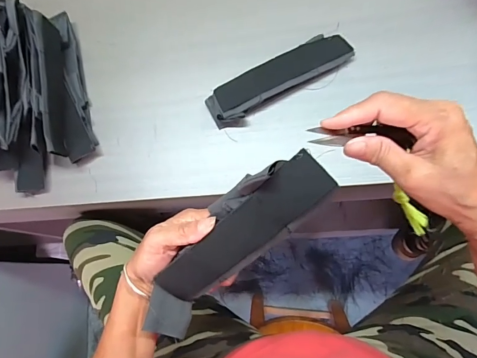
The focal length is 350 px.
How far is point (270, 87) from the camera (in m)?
0.448
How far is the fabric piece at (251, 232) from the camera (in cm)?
30.4
